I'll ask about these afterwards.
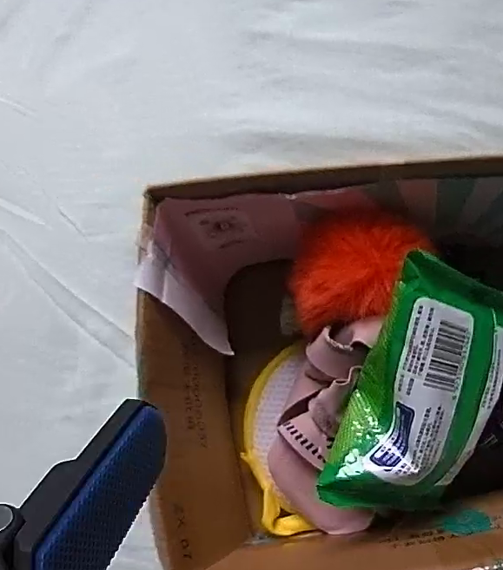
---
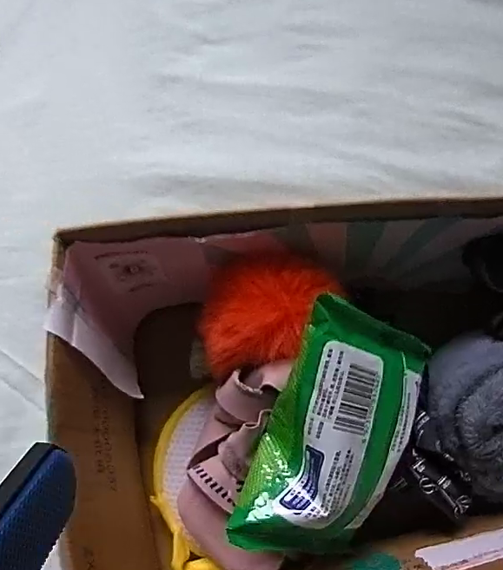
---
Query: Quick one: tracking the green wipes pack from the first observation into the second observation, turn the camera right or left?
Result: Left
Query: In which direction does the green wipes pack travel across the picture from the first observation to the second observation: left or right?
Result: Left
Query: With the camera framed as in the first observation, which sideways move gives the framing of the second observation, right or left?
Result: Right
